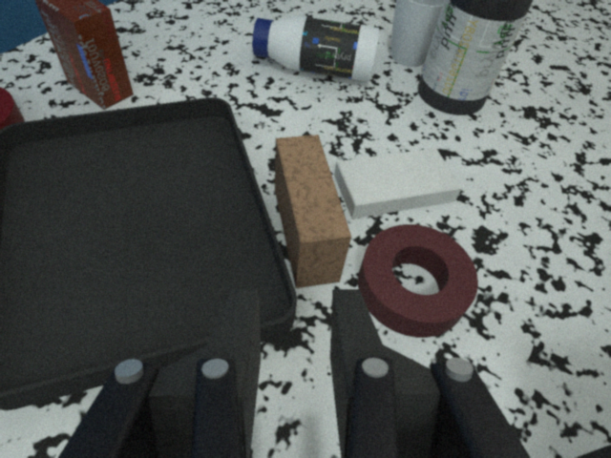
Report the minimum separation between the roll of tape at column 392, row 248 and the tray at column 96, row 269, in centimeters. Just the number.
3.9
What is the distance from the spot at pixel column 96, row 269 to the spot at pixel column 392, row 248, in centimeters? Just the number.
16.9
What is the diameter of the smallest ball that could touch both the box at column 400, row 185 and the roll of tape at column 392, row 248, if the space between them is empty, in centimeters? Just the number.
2.3
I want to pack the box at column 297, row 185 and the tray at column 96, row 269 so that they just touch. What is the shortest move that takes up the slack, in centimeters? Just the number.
0.4
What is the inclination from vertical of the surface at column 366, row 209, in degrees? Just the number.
0
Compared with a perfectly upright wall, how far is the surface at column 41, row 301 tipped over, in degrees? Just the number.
90
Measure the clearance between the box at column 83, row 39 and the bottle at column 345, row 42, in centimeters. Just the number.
10.1
